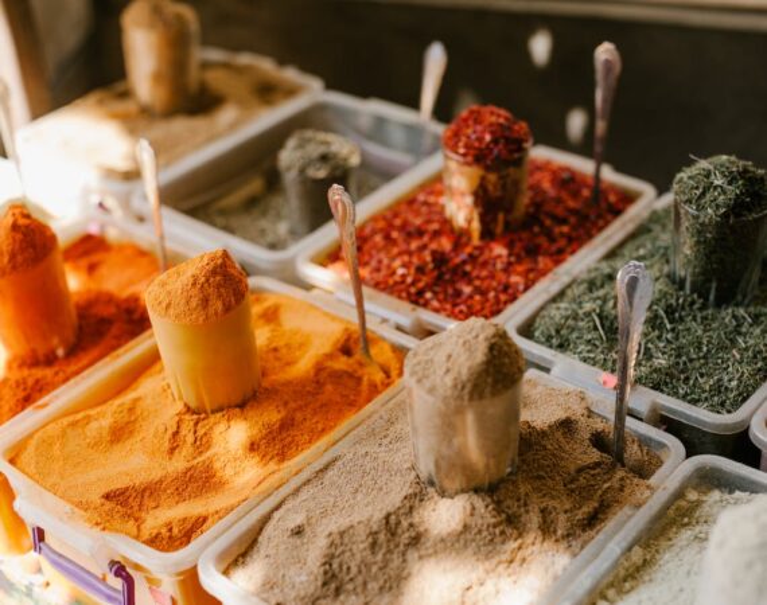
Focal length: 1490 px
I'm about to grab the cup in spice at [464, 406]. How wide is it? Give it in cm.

6.9 centimeters.

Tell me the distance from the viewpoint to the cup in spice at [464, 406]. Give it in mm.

913 millimeters.

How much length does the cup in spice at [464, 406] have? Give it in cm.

10.8 centimeters.

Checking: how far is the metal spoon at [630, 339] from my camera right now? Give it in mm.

962 millimeters.

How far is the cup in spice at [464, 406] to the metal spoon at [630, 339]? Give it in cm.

12.7 centimeters.

